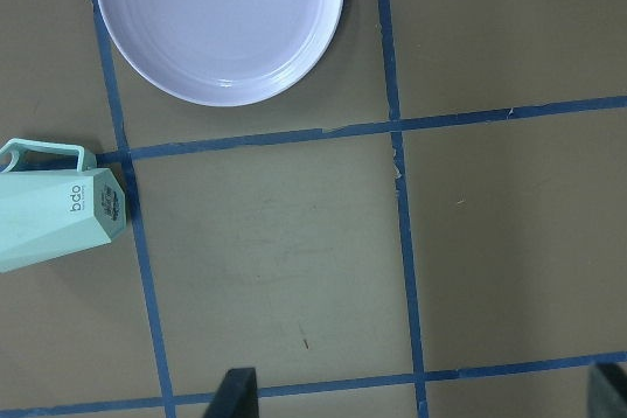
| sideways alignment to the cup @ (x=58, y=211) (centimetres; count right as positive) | -26.5 |
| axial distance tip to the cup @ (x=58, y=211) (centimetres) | 26.7 |
